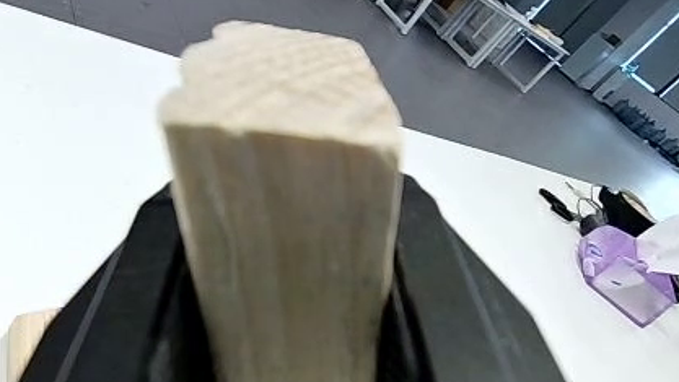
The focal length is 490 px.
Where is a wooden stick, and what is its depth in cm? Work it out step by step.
Position in the image: (280, 345)
Opposite edges: (198, 294), (389, 262)
Span in pixels = √((389 − 198)² + (294 − 262)²) = 194 px
Physical span ≈ 2.4 cm
Distance from the camera = focal length × physical span / span in pixels = 490 × 2.4 / 194 = 6.1 cm
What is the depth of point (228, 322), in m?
0.064
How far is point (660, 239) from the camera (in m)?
0.742
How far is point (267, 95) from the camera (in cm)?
6.1
